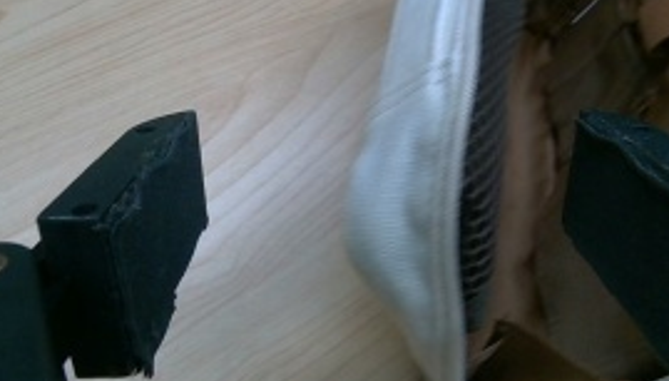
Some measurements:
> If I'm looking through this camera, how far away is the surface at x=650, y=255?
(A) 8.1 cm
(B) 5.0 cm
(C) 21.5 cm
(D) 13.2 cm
A
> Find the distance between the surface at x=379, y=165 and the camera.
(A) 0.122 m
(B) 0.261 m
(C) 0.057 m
A
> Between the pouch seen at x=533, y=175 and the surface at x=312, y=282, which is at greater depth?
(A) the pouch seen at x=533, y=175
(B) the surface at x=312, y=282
A
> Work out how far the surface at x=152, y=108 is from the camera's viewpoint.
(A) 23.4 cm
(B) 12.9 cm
A
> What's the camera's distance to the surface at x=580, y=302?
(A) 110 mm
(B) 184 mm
B
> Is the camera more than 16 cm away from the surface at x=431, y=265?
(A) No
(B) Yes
A
